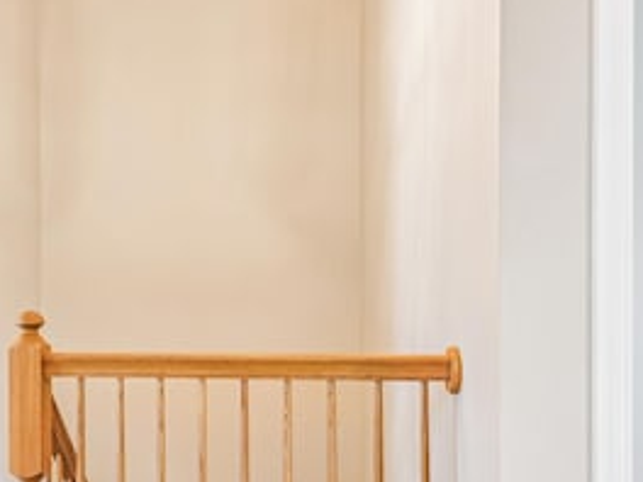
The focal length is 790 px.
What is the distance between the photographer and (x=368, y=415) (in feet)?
14.5

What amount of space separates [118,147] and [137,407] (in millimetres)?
1588

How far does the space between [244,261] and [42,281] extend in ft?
4.06

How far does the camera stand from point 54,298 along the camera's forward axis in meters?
4.56

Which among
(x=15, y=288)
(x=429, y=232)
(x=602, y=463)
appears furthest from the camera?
(x=15, y=288)

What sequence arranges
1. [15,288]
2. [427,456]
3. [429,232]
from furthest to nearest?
1. [15,288]
2. [429,232]
3. [427,456]

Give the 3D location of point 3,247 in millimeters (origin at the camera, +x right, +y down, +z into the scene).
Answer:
(-1672, 23, 3925)

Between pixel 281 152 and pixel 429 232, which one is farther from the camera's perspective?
pixel 281 152

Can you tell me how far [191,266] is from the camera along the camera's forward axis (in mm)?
4637

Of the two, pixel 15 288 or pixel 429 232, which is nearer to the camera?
pixel 429 232

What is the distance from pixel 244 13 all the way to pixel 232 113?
585mm

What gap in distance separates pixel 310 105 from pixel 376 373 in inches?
121

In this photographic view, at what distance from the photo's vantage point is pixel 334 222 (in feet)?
15.4

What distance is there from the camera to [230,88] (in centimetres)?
473

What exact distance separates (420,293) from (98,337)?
265 centimetres

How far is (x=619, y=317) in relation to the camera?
5.03 feet

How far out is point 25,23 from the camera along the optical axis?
14.5 ft

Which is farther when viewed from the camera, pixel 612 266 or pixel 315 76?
pixel 315 76

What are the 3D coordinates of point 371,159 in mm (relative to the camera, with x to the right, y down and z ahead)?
(222, -401, 4167)

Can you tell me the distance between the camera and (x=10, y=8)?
414 cm

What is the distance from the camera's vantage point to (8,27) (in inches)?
161

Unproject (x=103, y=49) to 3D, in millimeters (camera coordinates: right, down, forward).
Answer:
(-1329, -1162, 4718)

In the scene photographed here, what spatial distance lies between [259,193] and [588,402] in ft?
10.9
